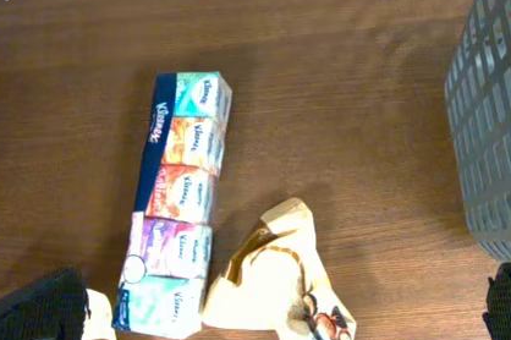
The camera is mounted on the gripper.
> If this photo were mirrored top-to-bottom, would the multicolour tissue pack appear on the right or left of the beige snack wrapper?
Left.
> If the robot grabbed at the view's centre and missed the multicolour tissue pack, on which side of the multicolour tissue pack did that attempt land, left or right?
Right.
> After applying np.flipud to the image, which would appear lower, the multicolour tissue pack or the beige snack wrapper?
The multicolour tissue pack.
